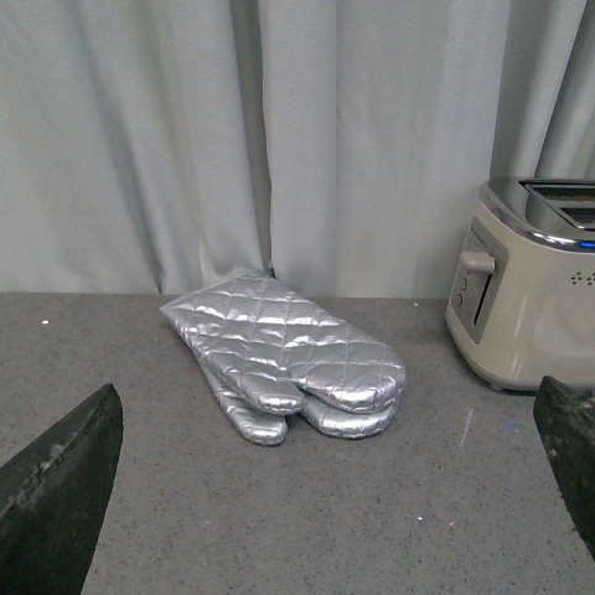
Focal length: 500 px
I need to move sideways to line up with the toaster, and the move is 24.8 cm right.
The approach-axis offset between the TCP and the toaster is 30.8 cm.
